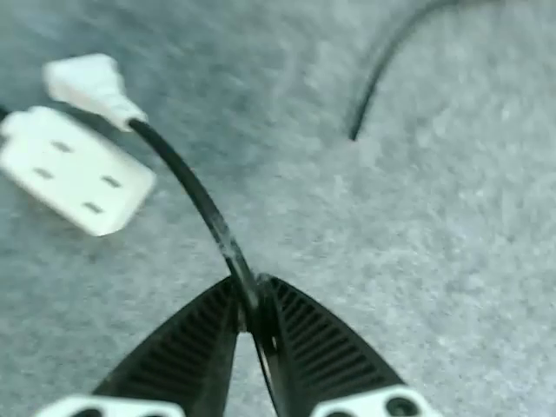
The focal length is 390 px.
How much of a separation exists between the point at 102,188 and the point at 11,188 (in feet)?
0.151

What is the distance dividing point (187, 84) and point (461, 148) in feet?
0.395

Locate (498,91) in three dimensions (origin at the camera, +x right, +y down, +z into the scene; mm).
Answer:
(92, -51, 172)

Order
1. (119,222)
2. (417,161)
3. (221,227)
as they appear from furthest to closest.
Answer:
(417,161) → (119,222) → (221,227)

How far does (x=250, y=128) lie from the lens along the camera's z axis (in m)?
0.163

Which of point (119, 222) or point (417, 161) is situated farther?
point (417, 161)

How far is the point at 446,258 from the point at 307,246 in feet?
0.208

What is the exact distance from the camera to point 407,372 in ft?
0.590

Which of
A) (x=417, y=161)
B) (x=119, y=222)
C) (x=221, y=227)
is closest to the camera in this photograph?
(x=221, y=227)

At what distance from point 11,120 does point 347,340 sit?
142 mm

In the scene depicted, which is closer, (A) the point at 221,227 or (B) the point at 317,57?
(A) the point at 221,227

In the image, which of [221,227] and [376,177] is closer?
[221,227]

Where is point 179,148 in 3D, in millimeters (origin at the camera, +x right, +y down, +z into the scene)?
(-45, -25, 162)

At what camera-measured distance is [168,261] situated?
166 millimetres

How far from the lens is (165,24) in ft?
0.520

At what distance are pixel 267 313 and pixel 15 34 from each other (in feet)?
0.487

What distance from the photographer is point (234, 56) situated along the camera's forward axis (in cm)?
16.1

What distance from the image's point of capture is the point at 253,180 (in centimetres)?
16.5

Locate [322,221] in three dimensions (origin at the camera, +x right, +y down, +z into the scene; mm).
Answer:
(15, 5, 169)

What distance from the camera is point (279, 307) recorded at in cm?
11.2

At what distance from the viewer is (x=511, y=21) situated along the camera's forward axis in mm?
171

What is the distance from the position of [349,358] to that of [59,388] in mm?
142

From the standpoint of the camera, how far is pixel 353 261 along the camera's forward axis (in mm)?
172
